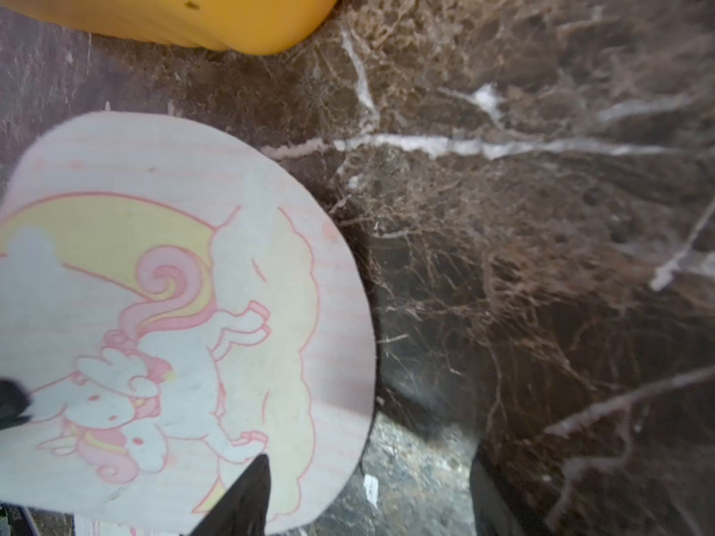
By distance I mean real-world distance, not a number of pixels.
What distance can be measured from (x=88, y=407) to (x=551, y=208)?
0.182 m

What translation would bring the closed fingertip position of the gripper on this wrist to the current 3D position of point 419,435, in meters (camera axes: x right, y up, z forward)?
(0.014, -0.005, 0.013)

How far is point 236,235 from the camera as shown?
0.113m

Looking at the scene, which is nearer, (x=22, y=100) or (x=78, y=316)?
(x=78, y=316)

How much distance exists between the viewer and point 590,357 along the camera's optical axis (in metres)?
0.081

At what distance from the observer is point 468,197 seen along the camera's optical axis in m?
0.096

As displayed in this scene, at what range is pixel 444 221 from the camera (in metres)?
0.100

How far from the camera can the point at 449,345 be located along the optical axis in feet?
0.331

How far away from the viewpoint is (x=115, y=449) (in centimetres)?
13.3

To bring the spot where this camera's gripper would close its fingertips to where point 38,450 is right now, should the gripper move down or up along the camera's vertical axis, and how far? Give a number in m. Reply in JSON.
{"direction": "down", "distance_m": 0.018}

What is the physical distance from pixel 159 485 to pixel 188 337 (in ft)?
0.236

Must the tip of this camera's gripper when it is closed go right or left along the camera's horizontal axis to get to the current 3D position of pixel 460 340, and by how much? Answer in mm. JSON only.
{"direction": "right", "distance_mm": 26}

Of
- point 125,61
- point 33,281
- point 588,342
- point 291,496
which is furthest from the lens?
point 125,61

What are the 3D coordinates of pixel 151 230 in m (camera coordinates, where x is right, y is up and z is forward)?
(-0.074, 0.013, 0.110)

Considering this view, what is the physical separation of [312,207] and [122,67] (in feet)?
0.673

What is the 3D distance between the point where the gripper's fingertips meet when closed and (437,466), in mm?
26

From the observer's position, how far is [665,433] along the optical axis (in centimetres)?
7.3

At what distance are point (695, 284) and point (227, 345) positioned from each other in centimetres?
14.8

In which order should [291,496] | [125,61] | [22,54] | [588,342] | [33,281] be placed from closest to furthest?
[588,342] → [33,281] → [291,496] → [125,61] → [22,54]

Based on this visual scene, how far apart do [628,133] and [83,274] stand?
0.574 ft

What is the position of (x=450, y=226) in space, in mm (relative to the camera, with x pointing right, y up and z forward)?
(31, 13, 100)

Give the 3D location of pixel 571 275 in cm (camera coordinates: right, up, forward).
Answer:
(6.1, -0.2, 8.3)

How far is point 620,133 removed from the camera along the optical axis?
0.250 feet

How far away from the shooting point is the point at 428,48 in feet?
0.333

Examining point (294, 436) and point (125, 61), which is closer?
point (294, 436)

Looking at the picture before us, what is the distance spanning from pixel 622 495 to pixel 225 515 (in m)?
0.101

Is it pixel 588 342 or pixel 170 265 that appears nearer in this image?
pixel 588 342
